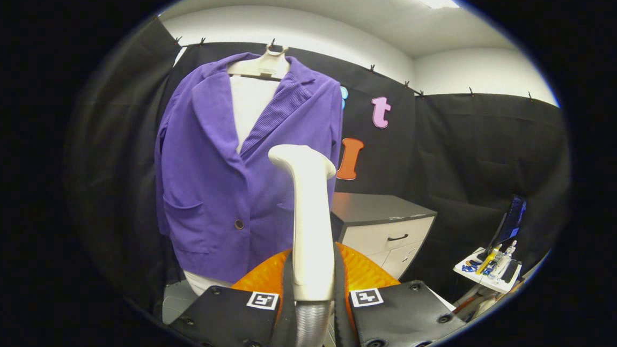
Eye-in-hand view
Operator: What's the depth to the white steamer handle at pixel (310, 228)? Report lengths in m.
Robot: It's 0.116 metres away.
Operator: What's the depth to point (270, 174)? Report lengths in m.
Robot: It's 0.353 metres away.
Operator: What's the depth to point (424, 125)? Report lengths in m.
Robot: It's 1.328 metres away.
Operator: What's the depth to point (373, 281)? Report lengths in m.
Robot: It's 0.073 metres away.
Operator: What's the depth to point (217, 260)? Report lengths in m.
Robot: It's 0.338 metres away.
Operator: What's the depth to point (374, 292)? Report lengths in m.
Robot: It's 0.060 metres away.
